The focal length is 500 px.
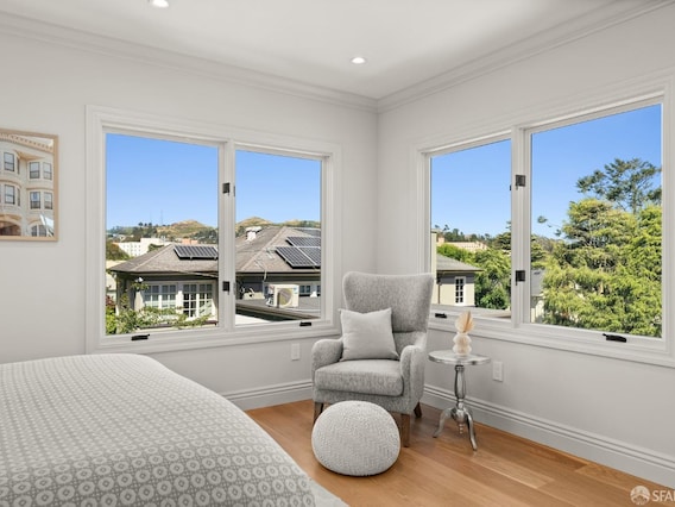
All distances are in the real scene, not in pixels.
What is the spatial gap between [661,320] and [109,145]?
3.52 meters

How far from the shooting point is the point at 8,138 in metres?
2.93

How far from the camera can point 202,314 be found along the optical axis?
148 inches

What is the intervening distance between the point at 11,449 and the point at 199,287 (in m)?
2.57

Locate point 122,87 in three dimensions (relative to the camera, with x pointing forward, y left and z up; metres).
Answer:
(3.30, 1.42, 1.09)

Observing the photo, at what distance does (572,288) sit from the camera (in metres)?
3.18

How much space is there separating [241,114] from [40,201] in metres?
1.52

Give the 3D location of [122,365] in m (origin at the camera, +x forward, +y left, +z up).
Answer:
(2.05, 0.88, -0.46)

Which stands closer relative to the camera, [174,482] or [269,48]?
[174,482]

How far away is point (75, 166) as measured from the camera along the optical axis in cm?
314

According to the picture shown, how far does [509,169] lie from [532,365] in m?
1.36

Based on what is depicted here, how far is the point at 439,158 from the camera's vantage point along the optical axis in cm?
416

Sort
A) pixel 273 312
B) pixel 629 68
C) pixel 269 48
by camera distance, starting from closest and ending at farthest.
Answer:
1. pixel 629 68
2. pixel 269 48
3. pixel 273 312

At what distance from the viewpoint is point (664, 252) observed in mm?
2630

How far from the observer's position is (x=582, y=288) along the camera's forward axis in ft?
10.3

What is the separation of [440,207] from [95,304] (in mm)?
2670

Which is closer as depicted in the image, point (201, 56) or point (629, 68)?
point (629, 68)

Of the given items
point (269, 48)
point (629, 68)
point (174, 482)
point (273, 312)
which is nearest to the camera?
point (174, 482)

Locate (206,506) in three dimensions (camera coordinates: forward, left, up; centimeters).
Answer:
(116, 30, -58)

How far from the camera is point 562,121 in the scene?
3.21 m

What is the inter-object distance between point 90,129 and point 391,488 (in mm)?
2760

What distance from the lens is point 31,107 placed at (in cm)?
299

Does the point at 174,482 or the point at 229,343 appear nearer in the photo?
the point at 174,482
